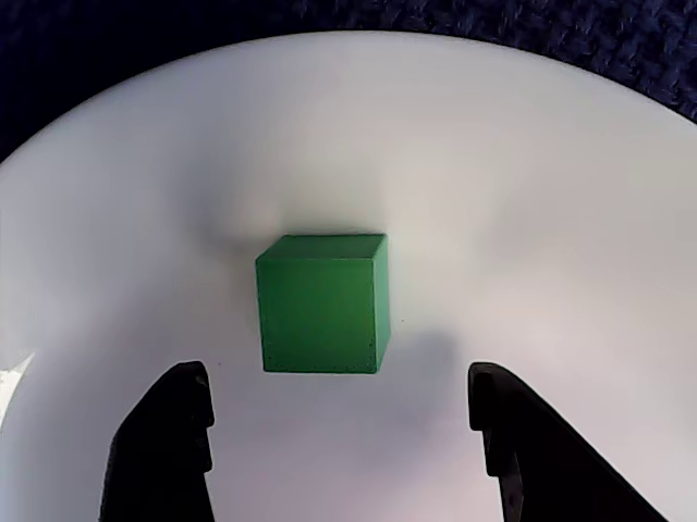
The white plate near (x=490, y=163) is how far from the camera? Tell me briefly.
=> 97 mm from the camera.
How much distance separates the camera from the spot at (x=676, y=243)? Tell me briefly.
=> 100 mm from the camera.
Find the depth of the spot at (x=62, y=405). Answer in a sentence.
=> It's about 123 mm away.
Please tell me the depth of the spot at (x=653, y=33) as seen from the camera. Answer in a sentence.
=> It's about 92 mm away.
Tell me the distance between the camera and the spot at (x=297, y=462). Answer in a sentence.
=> It's about 118 mm away.
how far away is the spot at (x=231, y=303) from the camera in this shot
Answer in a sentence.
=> The spot at (x=231, y=303) sits about 115 mm away.
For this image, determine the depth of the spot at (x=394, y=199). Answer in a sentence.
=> That's 100 mm.
